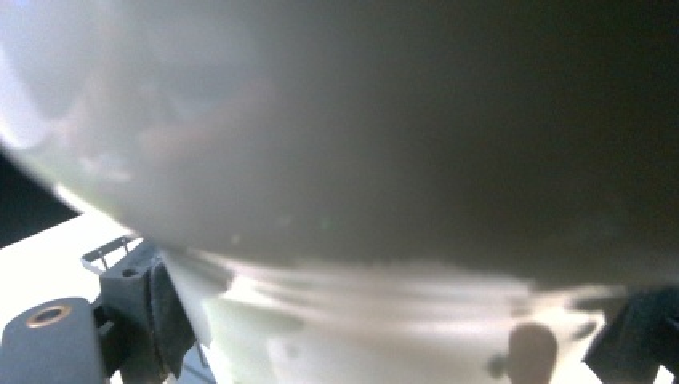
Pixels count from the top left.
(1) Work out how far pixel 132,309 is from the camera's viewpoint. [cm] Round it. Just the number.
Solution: 7
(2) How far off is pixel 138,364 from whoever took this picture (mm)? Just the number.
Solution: 72
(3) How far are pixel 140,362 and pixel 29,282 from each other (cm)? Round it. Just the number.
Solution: 47
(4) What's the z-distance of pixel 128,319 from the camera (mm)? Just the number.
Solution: 70
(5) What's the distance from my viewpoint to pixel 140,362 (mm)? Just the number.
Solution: 72
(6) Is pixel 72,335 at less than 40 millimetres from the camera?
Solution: No.
